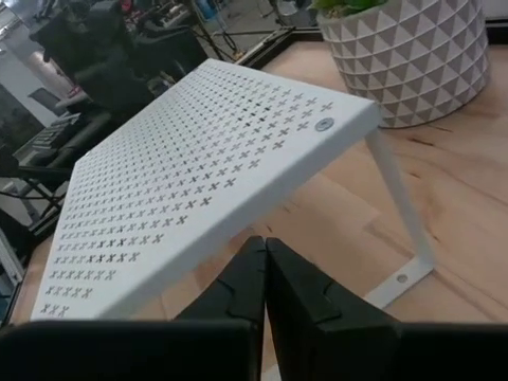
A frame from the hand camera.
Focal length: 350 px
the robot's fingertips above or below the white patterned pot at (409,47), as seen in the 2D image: below
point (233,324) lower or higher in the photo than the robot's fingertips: lower
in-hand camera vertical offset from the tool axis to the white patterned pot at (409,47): up: 69 mm
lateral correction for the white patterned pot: right
